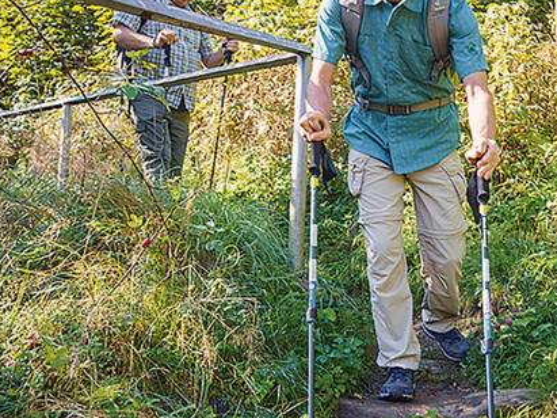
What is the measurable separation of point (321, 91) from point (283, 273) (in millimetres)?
1180

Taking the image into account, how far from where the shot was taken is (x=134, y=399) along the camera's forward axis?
285 centimetres

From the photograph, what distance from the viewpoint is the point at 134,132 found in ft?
20.0

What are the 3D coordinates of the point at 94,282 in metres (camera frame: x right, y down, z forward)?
(-0.80, 0.35, 3.53)

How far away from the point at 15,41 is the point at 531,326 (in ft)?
29.8

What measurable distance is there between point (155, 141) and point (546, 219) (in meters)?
2.97

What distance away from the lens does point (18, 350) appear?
9.82ft

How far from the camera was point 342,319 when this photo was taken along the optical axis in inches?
166

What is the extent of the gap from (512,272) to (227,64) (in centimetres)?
286

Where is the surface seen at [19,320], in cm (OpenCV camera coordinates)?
(-100, 47, 318)

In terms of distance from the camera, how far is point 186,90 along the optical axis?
5950 mm

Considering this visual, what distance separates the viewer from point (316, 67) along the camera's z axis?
3.62 meters

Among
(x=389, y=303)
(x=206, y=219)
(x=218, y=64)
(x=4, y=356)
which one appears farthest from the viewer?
(x=218, y=64)

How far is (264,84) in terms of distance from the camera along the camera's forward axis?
7077 mm

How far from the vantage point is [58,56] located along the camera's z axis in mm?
3243

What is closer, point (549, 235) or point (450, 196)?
point (450, 196)

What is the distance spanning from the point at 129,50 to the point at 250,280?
2.18m

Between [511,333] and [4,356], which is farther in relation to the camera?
[511,333]

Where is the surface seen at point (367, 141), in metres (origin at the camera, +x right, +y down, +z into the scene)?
(0.48, -0.35, 3.73)

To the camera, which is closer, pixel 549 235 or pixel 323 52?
pixel 323 52

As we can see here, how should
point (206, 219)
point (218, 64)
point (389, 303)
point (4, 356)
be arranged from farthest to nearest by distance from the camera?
point (218, 64), point (206, 219), point (389, 303), point (4, 356)

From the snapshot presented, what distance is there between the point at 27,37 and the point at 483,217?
896 cm

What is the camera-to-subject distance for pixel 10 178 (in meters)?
4.75
